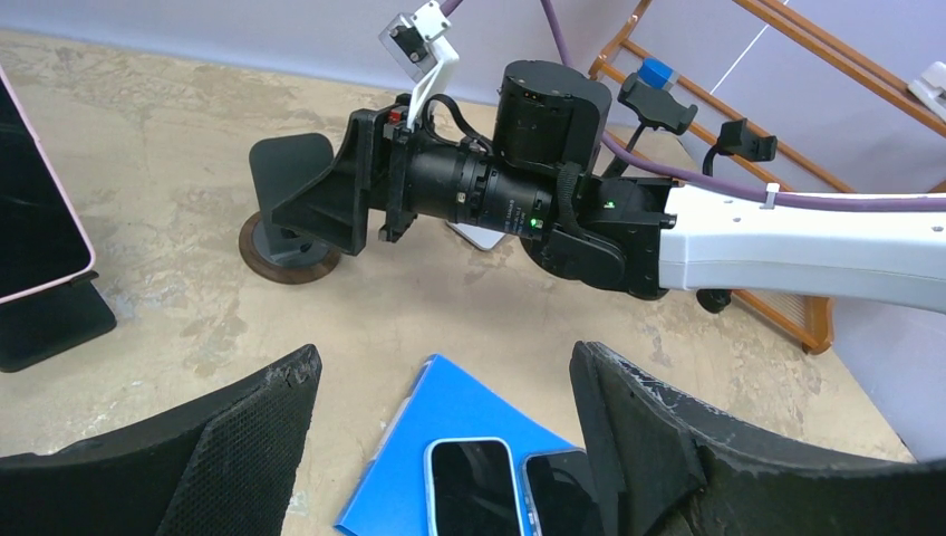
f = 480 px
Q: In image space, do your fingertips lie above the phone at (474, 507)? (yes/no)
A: Yes
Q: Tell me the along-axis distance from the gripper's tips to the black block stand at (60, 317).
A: 12.9 cm
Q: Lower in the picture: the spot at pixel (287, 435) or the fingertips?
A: The spot at pixel (287, 435)
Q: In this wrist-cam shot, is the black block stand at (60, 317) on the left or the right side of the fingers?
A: Left
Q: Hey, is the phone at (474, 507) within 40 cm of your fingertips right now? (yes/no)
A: Yes
